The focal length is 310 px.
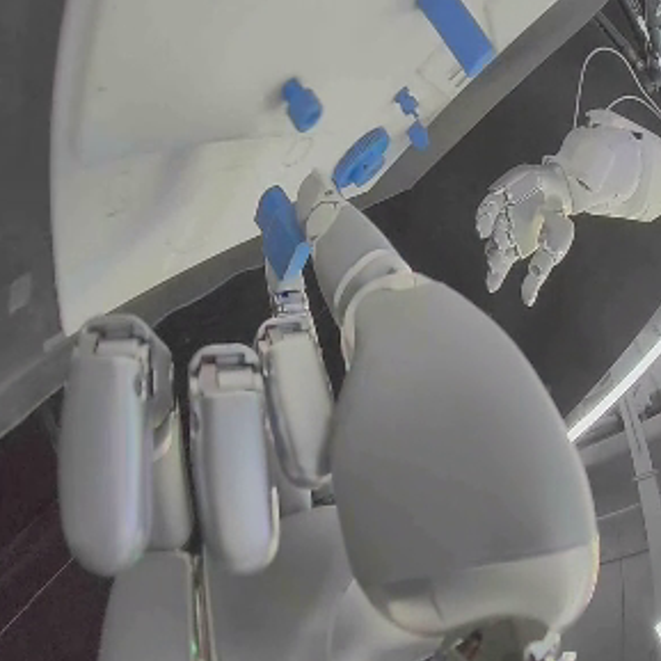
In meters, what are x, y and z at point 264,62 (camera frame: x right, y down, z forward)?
(-0.023, -0.069, 0.085)

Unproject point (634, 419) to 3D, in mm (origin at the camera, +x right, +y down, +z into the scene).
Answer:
(2570, 645, 1784)

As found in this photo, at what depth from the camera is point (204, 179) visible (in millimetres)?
139

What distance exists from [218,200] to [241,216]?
4.3cm

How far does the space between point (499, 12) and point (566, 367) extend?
1.312 m

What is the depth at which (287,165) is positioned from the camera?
7.57 inches

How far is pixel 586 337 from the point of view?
1022mm

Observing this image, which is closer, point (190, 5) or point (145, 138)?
point (190, 5)

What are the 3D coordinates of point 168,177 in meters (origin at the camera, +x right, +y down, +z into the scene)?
(-0.070, -0.051, 0.116)

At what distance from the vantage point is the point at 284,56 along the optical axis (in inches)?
3.48

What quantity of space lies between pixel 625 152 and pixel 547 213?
0.362 ft

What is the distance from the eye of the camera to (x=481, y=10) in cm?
15.5

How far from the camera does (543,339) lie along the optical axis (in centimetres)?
106.9

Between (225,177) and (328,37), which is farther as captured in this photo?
(225,177)

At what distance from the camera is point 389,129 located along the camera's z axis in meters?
0.275

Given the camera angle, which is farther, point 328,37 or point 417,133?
point 417,133

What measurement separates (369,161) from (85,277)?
22.3 cm

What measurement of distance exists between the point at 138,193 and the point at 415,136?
11.46 inches

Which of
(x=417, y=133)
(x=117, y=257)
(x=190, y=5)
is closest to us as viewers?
(x=190, y=5)

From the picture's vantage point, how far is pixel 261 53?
81 millimetres

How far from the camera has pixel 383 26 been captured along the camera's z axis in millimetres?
103

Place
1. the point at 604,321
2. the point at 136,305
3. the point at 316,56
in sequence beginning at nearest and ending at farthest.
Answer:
1. the point at 316,56
2. the point at 136,305
3. the point at 604,321

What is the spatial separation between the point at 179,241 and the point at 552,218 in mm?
345
